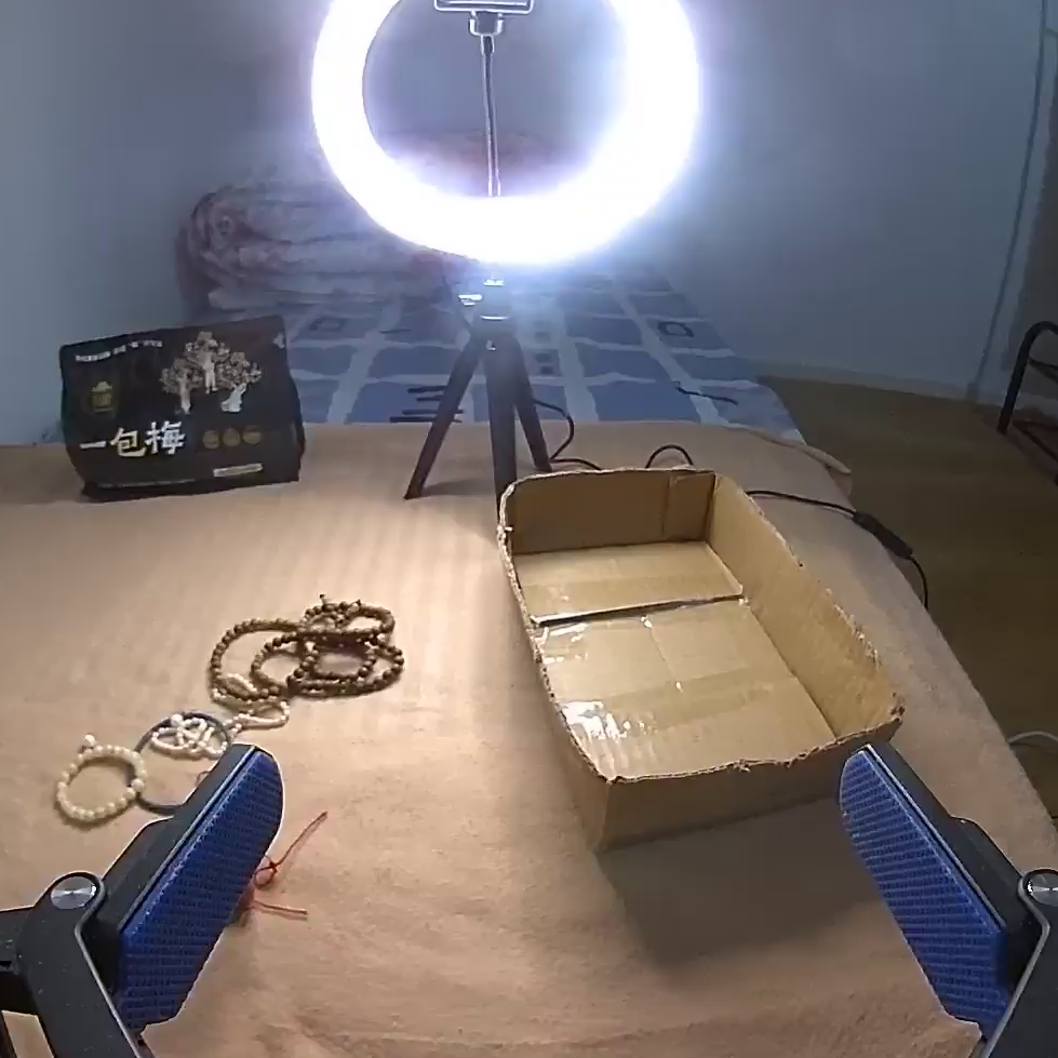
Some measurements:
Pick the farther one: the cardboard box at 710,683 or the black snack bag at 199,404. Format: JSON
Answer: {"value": "black snack bag"}
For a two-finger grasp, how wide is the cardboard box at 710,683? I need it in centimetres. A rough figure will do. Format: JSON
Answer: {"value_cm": 18}
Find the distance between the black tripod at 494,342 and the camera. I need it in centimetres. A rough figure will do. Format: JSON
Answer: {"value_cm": 47}
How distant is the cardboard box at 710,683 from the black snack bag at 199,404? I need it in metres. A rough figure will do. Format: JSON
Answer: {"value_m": 0.48}
